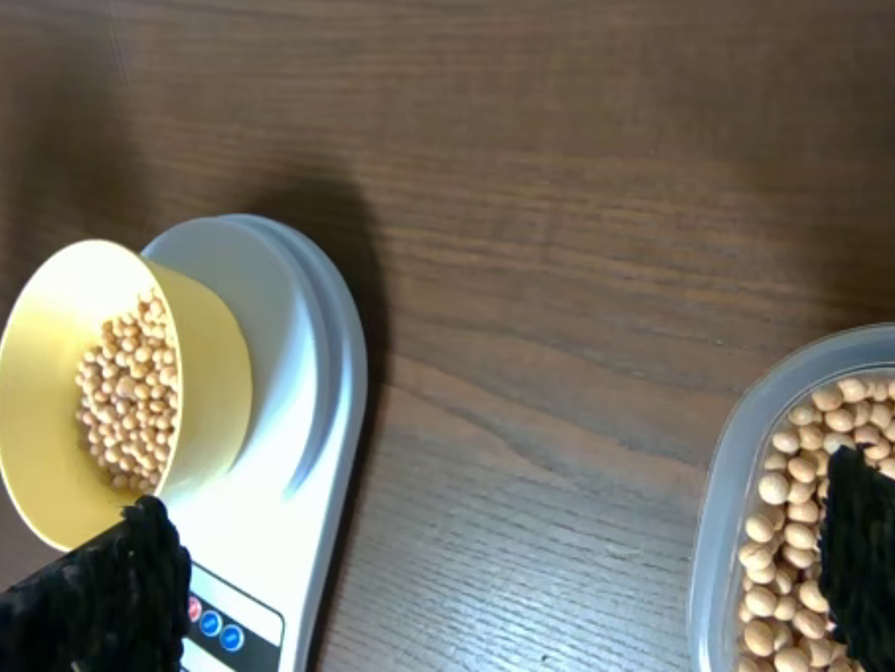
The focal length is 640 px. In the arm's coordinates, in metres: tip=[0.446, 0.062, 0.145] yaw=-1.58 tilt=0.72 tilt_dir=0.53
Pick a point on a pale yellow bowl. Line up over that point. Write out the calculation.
Pale yellow bowl: pixel (83, 287)
Spot straight below the gripper: (655, 474)
Offset right in the image: about -0.222 m
Offset up in the image: about 0.073 m
Image right, in the arm's axes = (cos(yaw), sin(yaw)) = (cos(-1.58), sin(-1.58)) = (-0.009, -1.000)
Image up, in the arm's axes = (-sin(yaw), cos(yaw)) = (1.000, -0.009)
Move = offset right * image right + offset up * image up = -0.222 * (-0.009, -1.000) + 0.073 * (1.000, -0.009) = (0.075, 0.221) m
Goal = tip + move = (0.446, 0.062) + (0.075, 0.221) = (0.521, 0.283) m
Distance to move = sqrt(0.075^2 + 0.221^2) = 0.233 m
Lined up before moving (within 0.02 m)? 0.233 >= 0.02, so no
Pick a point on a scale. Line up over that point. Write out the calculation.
Scale: pixel (255, 520)
Spot straight below the gripper: (655, 474)
Offset right in the image: about -0.168 m
Offset up in the image: about -0.025 m
Image right, in the arm's axes = (cos(yaw), sin(yaw)) = (cos(-1.58), sin(-1.58)) = (-0.009, -1.000)
Image up, in the arm's axes = (-sin(yaw), cos(yaw)) = (1.000, -0.009)
Move = offset right * image right + offset up * image up = -0.168 * (-0.009, -1.000) + (-0.025) * (1.000, -0.009) = (-0.023, 0.168) m
Goal = tip + move = (0.446, 0.062) + (-0.023, 0.168) = (0.423, 0.230) m
Distance to move = sqrt((-0.023)^2 + 0.168^2) = 0.170 m
Lined up before moving (within 0.02 m)? 0.170 >= 0.02, so no
